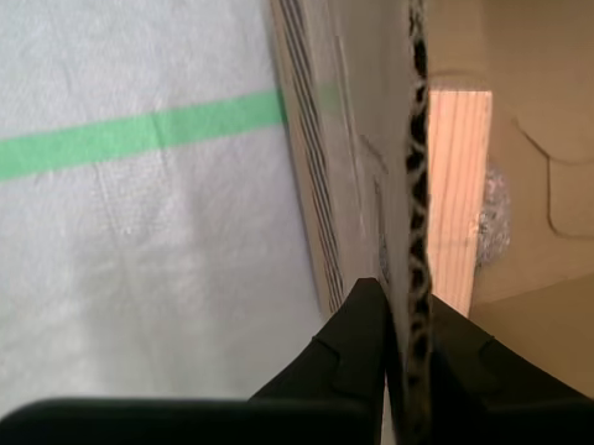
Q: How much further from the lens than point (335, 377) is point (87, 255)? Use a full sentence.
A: Measured from the camera, point (87, 255) sits behind point (335, 377) by 186 mm.
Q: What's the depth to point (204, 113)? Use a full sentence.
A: In this image, the depth of point (204, 113) is roughly 259 mm.
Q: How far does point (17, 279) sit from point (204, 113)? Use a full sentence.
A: The distance of point (204, 113) from point (17, 279) is about 120 mm.
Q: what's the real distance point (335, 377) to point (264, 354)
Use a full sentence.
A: distance from point (335, 377) to point (264, 354) is roughly 212 mm
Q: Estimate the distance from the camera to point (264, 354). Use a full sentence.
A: The camera is separated from point (264, 354) by 266 mm.
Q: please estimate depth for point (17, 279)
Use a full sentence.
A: The z-distance from the camera to point (17, 279) is 241 mm.
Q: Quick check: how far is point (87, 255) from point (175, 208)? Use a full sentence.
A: In the real scene, point (87, 255) and point (175, 208) are separated by 47 mm, point to point.
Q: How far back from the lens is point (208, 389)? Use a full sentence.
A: By my estimate, point (208, 389) is 260 mm from the camera.
